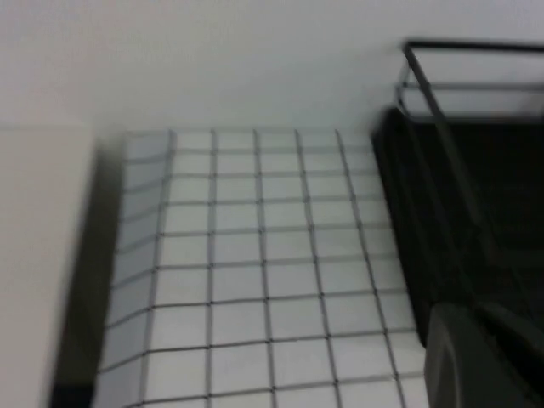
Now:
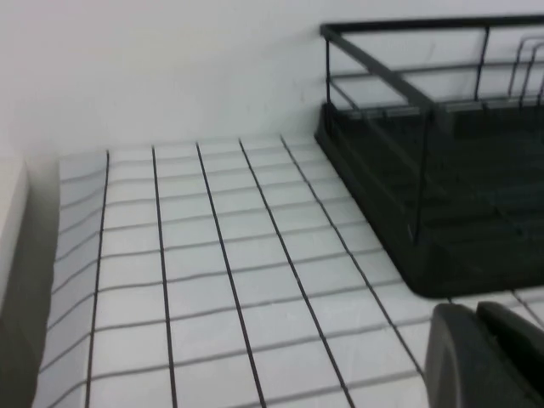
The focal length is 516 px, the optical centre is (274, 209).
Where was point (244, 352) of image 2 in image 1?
[268, 390]
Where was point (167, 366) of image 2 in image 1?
[203, 397]
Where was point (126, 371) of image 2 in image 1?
[170, 394]
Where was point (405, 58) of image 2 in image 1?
[478, 73]
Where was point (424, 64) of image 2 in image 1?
[497, 80]
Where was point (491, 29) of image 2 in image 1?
out of view
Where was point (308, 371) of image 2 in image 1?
out of view
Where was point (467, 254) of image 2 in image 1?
hidden
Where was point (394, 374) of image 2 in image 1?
out of view
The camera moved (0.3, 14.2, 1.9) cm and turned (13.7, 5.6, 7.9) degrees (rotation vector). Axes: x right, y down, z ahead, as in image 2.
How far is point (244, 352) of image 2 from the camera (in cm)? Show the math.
Same point in image 1: (268, 390)
Lens distortion: small
Corrected for the turn = (268, 390) rotated by (-13.7, -5.6, -7.9) degrees = (251, 548)
Disparity in y = 548 - 352 = 196 px
Pixels from centre = 548 - 209 = 339 px
Depth = (focal length * move down - pixels from centre * move ahead) / disparity = (516 * 14.2 - 339 * 1.9) / 196 = (7327.2 - 644.1) / 196 = 6683.1 / 196 = 34.1 cm
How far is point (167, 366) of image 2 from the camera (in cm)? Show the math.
Same point in image 1: (203, 397)
Lens distortion: small
Corrected for the turn = (203, 397) rotated by (-13.7, -5.6, -7.9) degrees = (178, 572)
Disparity in y = 572 - 366 = 206 px
Pixels from centre = 572 - 209 = 363 px
Depth = (focal length * move down - pixels from centre * move ahead) / disparity = (516 * 14.2 - 363 * 1.9) / 206 = (7327.2 - 689.7) / 206 = 6637.5 / 206 = 32.2 cm
